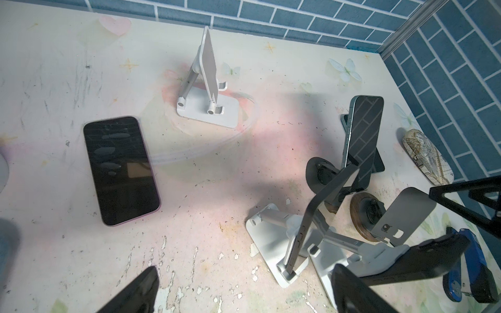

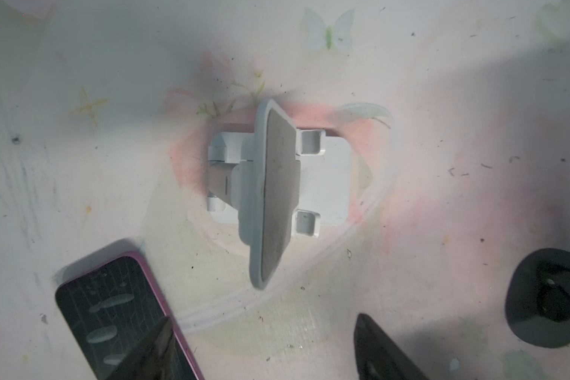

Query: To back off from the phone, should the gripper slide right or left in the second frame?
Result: right
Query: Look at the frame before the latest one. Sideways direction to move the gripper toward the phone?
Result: left
